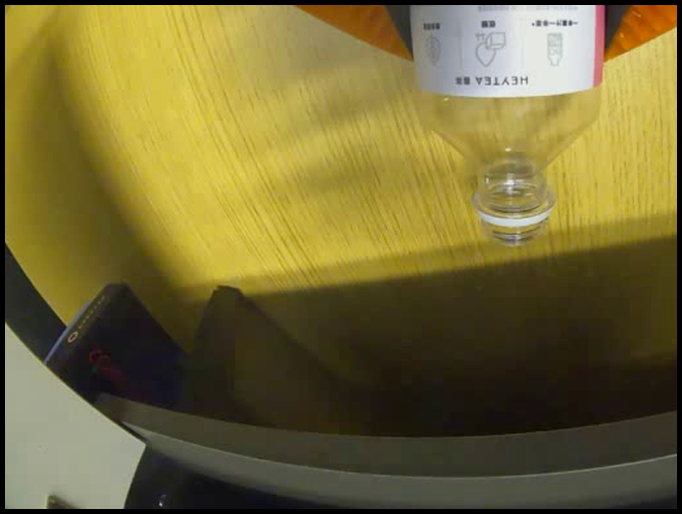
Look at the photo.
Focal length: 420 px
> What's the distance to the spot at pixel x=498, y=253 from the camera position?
18.0 cm
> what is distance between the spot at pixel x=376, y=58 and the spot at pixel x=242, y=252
14.1 cm
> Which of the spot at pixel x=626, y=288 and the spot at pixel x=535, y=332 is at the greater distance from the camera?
The spot at pixel x=535, y=332
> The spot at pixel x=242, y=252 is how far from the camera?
23.6 cm
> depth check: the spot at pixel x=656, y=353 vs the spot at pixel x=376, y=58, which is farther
The spot at pixel x=656, y=353
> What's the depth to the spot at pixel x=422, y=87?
11.5 cm
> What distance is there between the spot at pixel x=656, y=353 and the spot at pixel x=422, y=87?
22.1 cm
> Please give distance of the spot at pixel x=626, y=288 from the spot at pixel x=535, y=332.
5.9 cm
